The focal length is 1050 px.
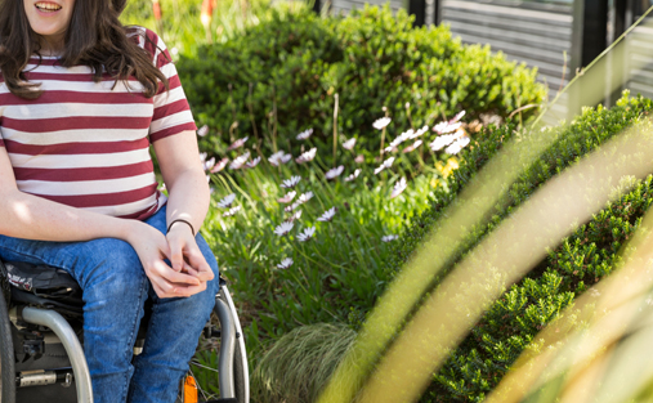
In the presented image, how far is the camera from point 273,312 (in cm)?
358

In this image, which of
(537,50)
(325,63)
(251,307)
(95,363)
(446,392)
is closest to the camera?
(95,363)

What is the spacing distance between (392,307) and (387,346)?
114 mm

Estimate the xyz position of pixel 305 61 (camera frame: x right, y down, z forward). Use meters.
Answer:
(-0.10, -0.69, 5.15)

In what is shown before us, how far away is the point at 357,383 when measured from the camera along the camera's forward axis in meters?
2.95

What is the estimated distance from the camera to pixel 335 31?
5.37 metres

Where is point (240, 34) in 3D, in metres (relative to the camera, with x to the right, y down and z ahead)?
(-0.51, -0.98, 6.15)

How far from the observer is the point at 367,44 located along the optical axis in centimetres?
524

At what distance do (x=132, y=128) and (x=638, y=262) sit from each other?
1.20 meters

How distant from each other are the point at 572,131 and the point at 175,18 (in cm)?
596

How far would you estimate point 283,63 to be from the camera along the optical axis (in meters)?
5.24

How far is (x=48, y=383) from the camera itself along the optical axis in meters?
2.22

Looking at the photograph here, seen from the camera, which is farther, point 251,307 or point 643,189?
point 251,307

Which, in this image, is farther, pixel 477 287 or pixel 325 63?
pixel 325 63

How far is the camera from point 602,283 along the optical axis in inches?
95.4

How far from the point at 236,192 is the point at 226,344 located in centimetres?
246

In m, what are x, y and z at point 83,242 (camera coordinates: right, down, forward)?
(-0.53, 0.09, 2.29)

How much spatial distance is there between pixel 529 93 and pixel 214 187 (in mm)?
1591

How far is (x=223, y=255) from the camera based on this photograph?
387 centimetres

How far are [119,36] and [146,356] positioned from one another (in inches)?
31.1

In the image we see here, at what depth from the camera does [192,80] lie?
549 cm

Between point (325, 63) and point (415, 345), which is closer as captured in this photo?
point (415, 345)

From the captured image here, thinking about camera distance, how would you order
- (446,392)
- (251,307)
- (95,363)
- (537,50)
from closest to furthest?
(95,363), (446,392), (251,307), (537,50)
